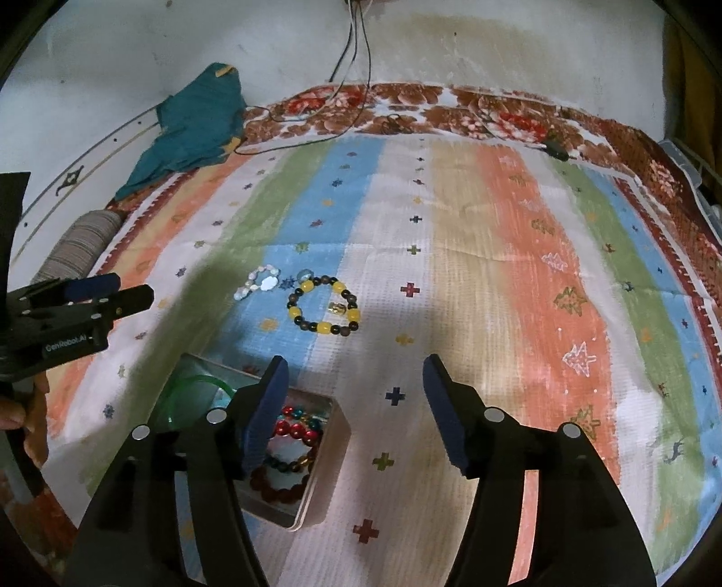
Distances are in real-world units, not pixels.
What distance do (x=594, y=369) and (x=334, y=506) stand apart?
0.271 metres

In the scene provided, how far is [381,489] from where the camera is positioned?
0.168 metres

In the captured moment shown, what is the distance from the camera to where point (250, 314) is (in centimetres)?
29.5

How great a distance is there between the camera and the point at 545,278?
0.273m

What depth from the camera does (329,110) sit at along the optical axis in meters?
0.719

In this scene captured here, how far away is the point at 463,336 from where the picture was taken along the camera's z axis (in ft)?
0.806

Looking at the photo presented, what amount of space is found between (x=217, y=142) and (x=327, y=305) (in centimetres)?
72.4

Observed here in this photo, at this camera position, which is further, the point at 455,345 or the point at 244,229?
the point at 244,229

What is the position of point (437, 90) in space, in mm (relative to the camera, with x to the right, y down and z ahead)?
(236, -625, 653)

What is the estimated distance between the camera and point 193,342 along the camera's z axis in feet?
0.896

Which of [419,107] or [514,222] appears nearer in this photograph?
[514,222]

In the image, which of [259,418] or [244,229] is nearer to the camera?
[259,418]

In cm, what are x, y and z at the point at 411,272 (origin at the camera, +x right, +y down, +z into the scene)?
(5.6, -2.5, 30.1)

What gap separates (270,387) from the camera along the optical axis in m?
0.091

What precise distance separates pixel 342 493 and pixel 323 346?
137mm

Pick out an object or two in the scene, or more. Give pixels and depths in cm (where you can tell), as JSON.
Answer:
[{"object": "yellow-and-dark bead bracelet", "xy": [324, 305]}, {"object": "metal tin", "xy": [315, 492], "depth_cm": 12.9}, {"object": "striped cloth", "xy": [451, 270], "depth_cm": 29.5}, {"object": "small ring", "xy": [306, 274]}, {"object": "pale shell bracelet", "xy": [259, 281]}]

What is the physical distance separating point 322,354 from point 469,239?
0.224 m

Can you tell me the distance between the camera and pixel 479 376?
22.0 cm
